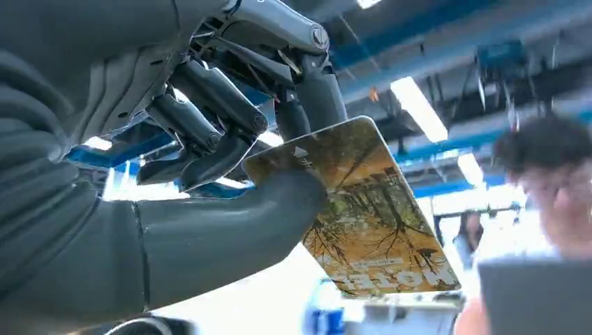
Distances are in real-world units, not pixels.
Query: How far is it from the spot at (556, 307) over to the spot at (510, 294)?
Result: 3.1 centimetres
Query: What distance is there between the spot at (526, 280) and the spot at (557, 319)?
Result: 3.3 centimetres
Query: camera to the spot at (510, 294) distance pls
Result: 26.8 centimetres
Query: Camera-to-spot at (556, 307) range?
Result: 25.0 centimetres
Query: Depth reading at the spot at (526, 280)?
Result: 26.4 centimetres
